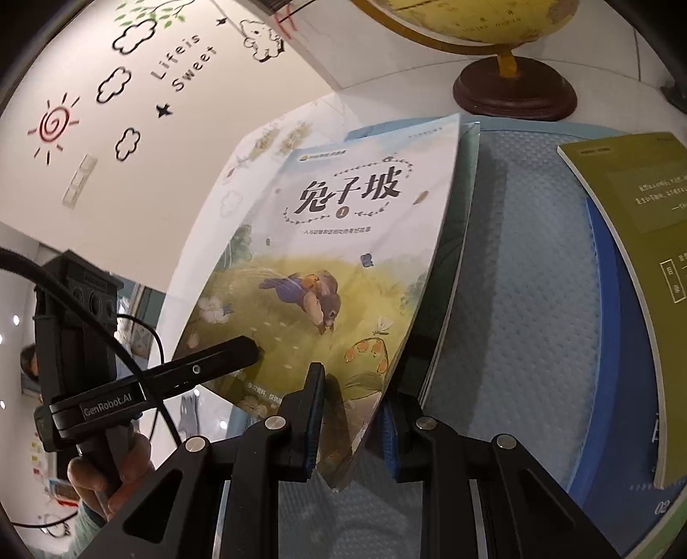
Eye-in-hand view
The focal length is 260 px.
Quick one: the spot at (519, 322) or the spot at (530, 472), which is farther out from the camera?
The spot at (519, 322)

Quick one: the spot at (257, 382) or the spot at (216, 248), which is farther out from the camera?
The spot at (216, 248)

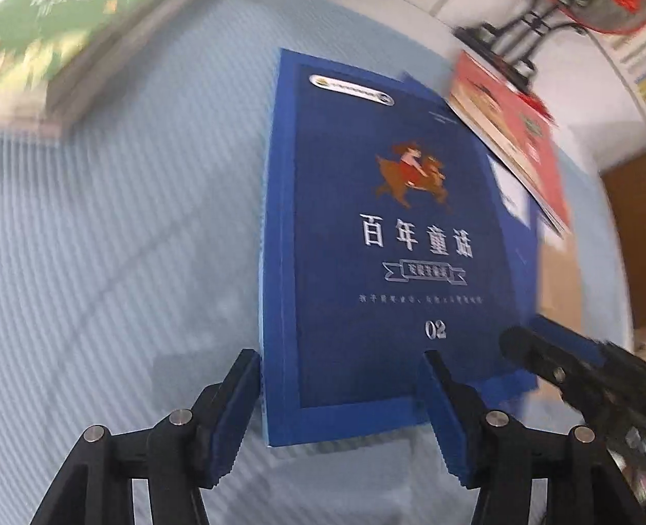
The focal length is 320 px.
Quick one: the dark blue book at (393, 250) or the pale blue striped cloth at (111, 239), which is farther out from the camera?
The dark blue book

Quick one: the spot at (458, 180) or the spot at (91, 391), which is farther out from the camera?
The spot at (458, 180)

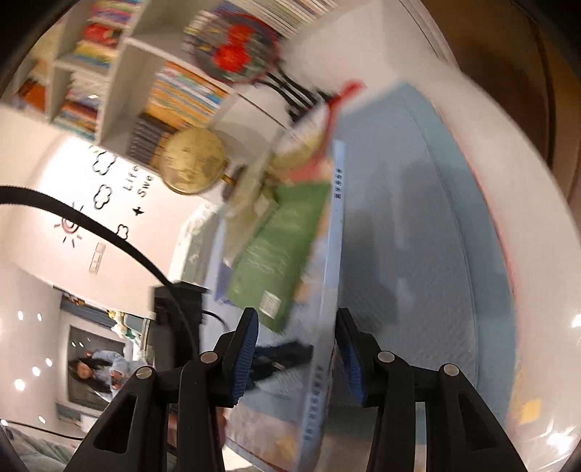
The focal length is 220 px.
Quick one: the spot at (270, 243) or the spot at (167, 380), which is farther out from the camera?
The spot at (270, 243)

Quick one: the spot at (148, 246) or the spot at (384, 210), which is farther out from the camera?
The spot at (148, 246)

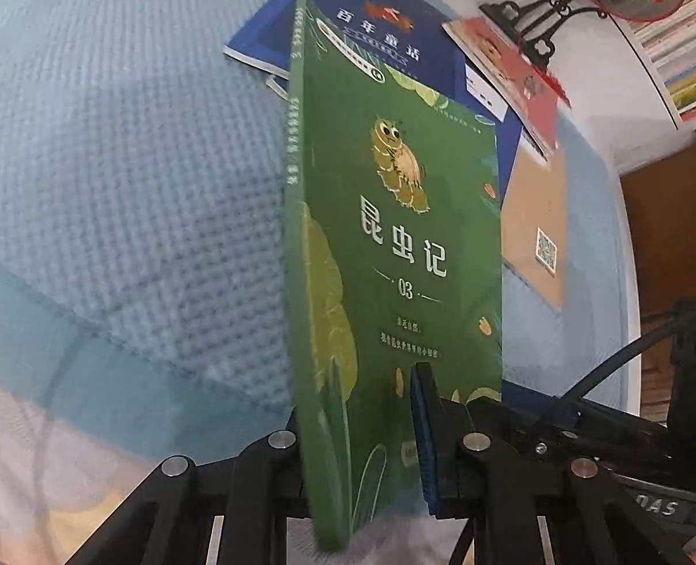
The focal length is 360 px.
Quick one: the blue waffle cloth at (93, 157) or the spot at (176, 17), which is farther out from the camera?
The spot at (176, 17)

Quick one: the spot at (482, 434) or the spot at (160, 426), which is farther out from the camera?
The spot at (160, 426)

